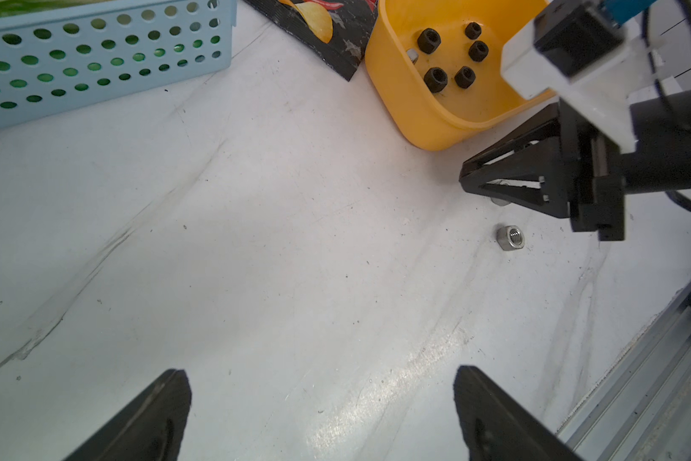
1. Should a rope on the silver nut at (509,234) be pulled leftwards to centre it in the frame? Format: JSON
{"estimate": "yes"}
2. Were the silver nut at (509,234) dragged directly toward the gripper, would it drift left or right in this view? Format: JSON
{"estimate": "left"}
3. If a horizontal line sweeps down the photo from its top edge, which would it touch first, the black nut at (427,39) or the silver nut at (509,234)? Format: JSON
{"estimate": "the black nut"}
